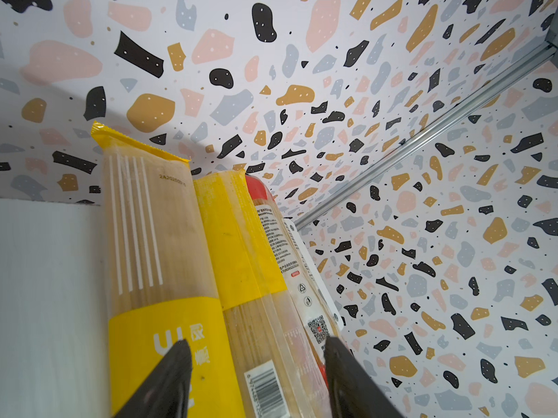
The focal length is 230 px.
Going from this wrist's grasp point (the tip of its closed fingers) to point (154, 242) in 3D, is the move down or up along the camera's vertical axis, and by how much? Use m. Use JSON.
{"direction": "up", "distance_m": 0.031}

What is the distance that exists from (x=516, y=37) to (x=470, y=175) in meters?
0.274

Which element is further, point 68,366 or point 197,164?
point 197,164

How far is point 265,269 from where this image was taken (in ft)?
0.732

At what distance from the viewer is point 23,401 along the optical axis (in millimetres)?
94

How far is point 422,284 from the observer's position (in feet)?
2.197

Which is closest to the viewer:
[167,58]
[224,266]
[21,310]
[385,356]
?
[21,310]

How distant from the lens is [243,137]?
0.434 metres

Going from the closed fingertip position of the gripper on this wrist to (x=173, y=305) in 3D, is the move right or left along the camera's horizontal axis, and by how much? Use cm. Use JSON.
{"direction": "left", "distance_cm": 6.0}

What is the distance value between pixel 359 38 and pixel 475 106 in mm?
465

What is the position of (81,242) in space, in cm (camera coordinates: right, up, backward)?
(-13.2, -2.1, -14.6)

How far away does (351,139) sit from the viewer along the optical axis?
1.946ft

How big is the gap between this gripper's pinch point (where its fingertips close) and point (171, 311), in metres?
0.077

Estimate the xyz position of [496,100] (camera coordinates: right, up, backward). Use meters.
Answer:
(0.535, 0.252, -0.639)

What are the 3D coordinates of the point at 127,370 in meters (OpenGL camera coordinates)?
(-0.081, -0.081, -0.117)

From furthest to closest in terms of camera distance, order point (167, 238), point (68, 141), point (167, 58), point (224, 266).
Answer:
point (68, 141) → point (167, 58) → point (224, 266) → point (167, 238)

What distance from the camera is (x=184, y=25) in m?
0.260

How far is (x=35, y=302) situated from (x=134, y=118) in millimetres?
270

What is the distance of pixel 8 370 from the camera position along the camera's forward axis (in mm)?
95

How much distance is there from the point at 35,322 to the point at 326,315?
257mm

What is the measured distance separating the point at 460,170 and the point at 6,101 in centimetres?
87.2

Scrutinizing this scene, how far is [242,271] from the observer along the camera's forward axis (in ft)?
0.684

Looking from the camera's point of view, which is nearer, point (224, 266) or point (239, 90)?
point (224, 266)

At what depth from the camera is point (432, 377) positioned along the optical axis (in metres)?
0.635

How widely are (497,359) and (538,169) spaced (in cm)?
42.0

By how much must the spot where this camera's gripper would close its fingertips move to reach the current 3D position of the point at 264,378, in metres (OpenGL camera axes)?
(-0.004, -0.067, -0.080)
